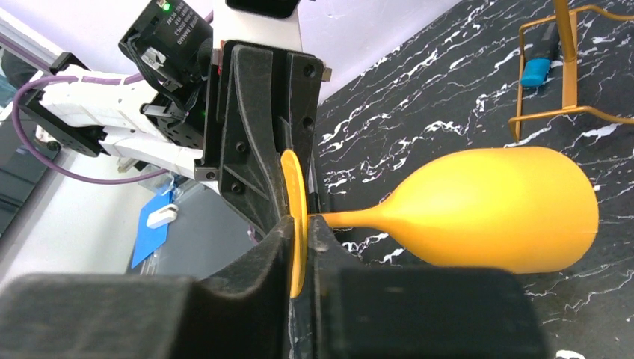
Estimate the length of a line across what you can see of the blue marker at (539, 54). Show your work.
Real span: about 3.4 cm
Endpoints: (529, 49), (552, 60)
Apparent span = sqrt((552 - 529)^2 + (60 - 49)^2) = 25 px
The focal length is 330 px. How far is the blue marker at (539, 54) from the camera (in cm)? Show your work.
Depth = focal length * real span / apparent span = 330 * 3.4 / 25 = 44.9 cm
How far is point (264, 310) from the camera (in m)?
0.071
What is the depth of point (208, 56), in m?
0.241
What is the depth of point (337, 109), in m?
0.669
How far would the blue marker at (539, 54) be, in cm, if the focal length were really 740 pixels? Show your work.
Depth = focal length * real span / apparent span = 740 * 3.4 / 25 = 100.6 cm
